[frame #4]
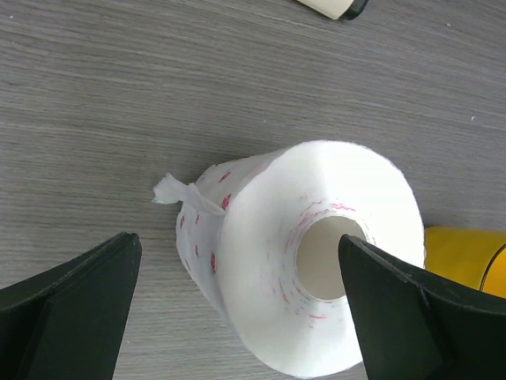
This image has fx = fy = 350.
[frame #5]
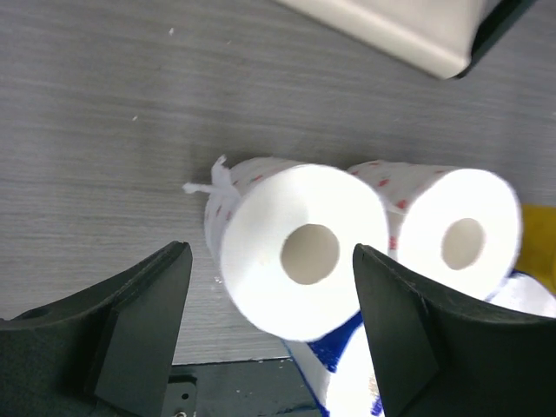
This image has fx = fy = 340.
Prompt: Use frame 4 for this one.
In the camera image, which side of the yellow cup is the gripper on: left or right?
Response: left

